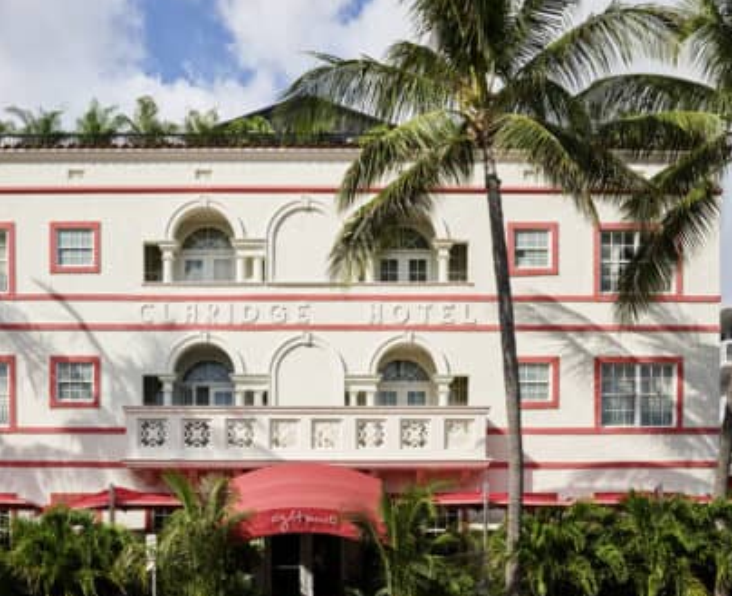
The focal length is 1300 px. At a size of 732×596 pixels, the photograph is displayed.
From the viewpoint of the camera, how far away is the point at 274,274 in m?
31.3

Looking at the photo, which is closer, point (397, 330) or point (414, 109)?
point (414, 109)

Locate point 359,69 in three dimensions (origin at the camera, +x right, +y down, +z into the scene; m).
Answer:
(-0.12, -4.33, 24.59)

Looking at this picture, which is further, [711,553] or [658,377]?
[658,377]

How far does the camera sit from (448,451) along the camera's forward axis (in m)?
29.8

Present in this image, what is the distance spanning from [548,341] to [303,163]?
729 cm

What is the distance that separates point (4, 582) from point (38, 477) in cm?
671

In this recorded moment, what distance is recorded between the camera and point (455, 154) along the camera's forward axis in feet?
80.7

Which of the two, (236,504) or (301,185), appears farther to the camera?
(301,185)

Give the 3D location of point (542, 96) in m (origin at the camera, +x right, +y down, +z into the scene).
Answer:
(3.33, -3.80, 24.58)

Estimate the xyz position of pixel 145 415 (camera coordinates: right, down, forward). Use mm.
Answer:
(-5021, 2687, 29505)

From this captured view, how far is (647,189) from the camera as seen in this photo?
25788 mm

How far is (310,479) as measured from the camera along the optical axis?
83.7ft

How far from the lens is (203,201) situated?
31362 millimetres

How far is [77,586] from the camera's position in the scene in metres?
23.6

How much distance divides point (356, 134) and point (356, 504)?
1096cm

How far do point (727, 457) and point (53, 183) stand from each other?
55.2 ft

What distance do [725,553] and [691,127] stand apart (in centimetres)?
805

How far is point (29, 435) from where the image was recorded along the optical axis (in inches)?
1204

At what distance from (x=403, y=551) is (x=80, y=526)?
6.24 metres

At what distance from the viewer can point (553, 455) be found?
30.9 metres
